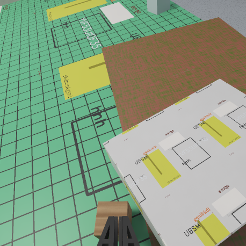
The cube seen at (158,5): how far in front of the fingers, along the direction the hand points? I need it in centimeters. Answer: Around 35.3 cm
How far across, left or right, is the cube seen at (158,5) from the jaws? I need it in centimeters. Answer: Right: 8.3 cm
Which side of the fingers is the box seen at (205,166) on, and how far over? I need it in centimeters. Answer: Right: 6.4 cm
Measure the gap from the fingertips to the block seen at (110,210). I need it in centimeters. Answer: Around 1.3 cm
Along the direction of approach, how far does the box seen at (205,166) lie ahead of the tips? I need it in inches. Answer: Around 0.5 in
